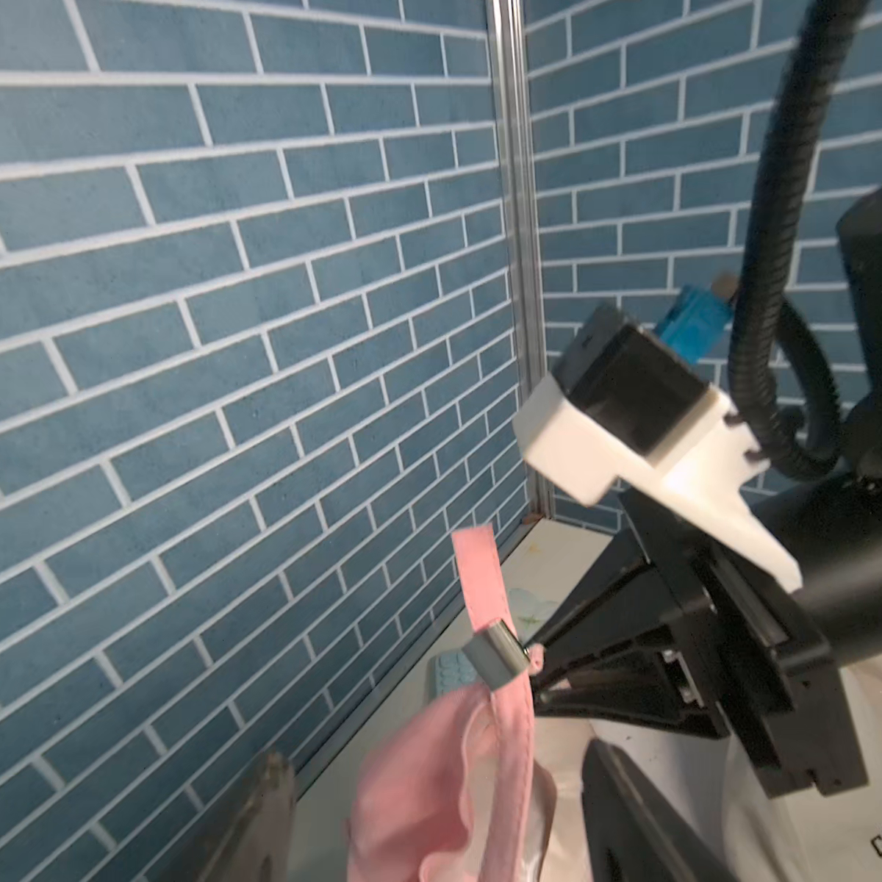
left/right shift for the grey metal buckle - 2.0 cm right
the grey metal buckle approach depth from the fingertips - 6.4 cm
